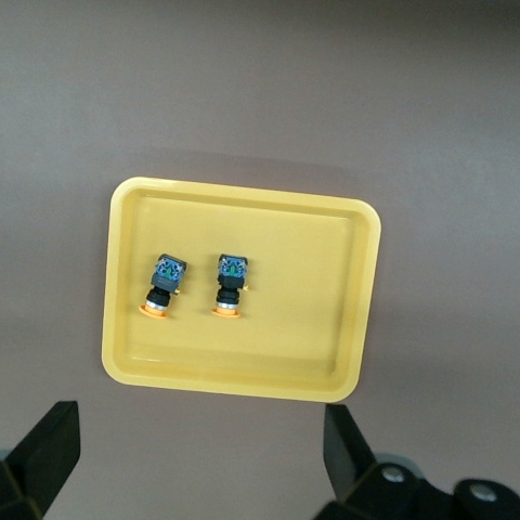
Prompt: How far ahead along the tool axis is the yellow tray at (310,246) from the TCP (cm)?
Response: roughly 39.3 centimetres

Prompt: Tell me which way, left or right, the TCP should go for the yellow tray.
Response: right

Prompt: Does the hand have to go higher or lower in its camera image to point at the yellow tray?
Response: up

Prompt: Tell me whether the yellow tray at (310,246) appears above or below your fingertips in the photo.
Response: above

